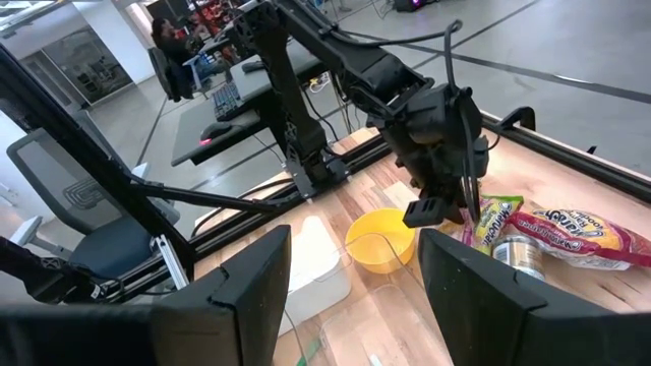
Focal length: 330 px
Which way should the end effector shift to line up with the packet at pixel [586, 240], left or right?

For the packet at pixel [586, 240], it's right.

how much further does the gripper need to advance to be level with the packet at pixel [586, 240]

23.6 cm in the pointing direction.

